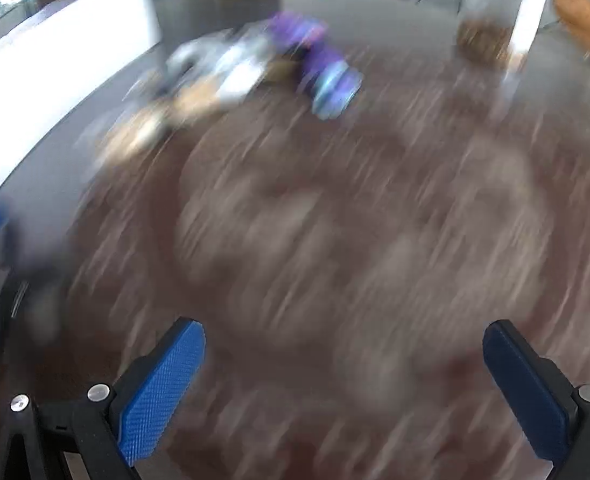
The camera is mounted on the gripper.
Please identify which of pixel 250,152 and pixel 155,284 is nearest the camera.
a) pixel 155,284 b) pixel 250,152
a)
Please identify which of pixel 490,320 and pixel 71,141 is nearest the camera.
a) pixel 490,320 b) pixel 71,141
a)
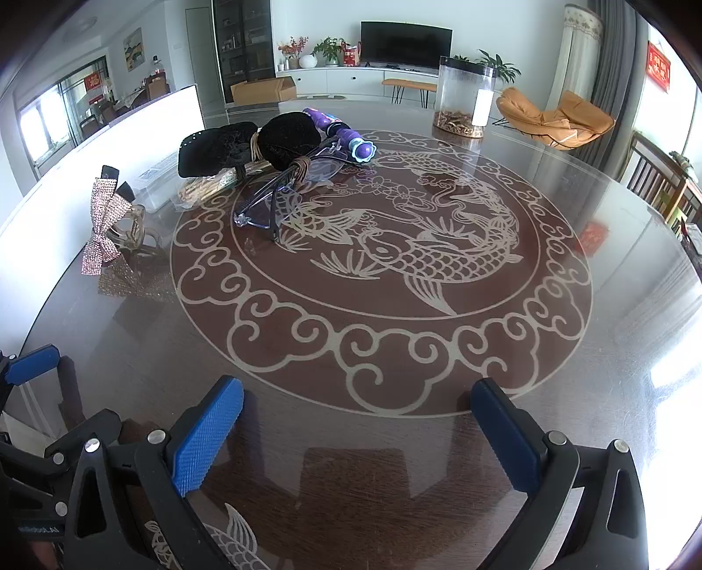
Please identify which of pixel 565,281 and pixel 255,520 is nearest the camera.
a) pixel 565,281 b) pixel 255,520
b)
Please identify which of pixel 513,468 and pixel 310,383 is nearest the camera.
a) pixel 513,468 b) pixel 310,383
a)
